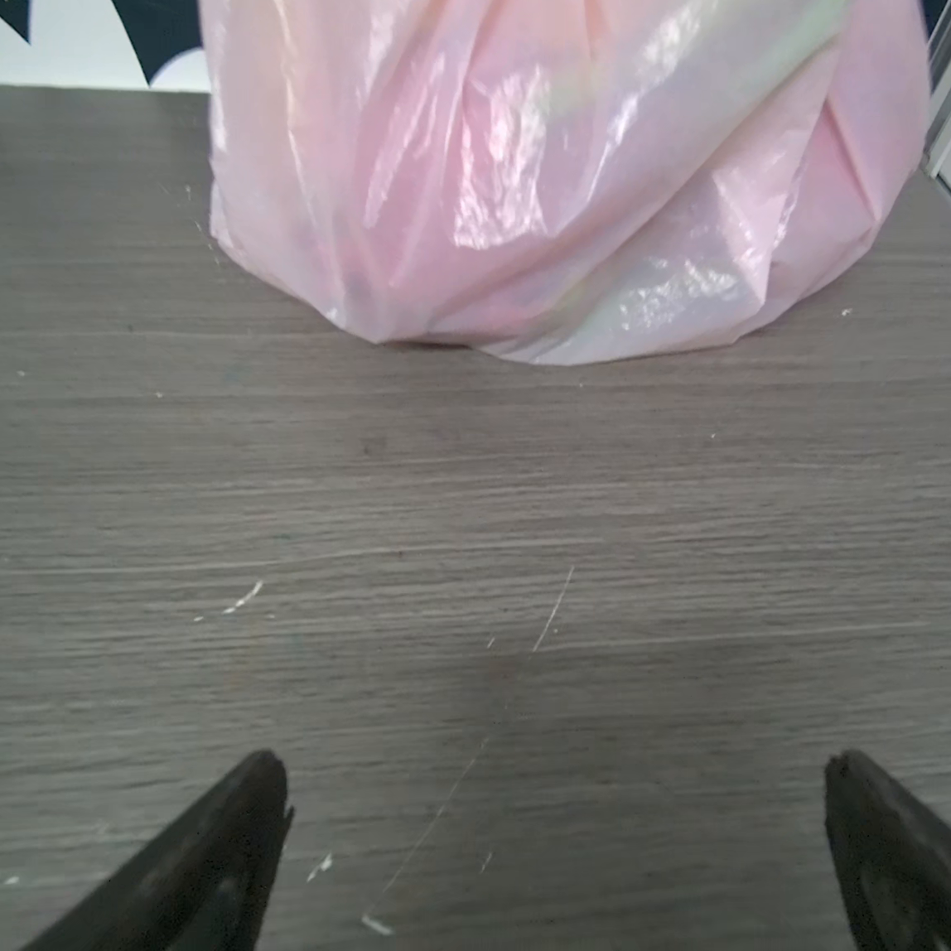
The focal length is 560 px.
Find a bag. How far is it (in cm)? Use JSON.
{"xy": [557, 171], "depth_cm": 14.8}
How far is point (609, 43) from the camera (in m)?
0.144
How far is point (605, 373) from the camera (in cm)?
22.8
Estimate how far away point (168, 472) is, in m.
0.190
